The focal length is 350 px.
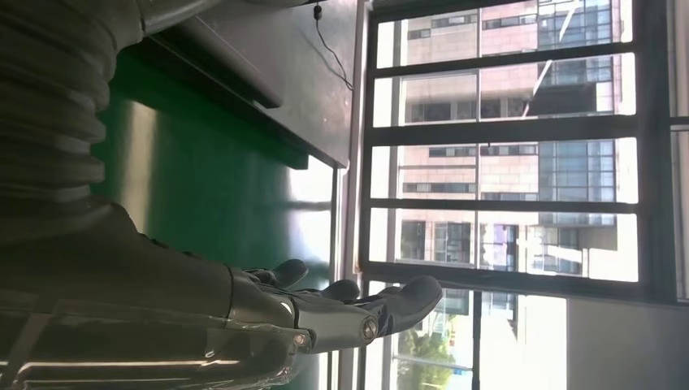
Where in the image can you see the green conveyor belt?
[203, 187]

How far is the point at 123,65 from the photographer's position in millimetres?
349
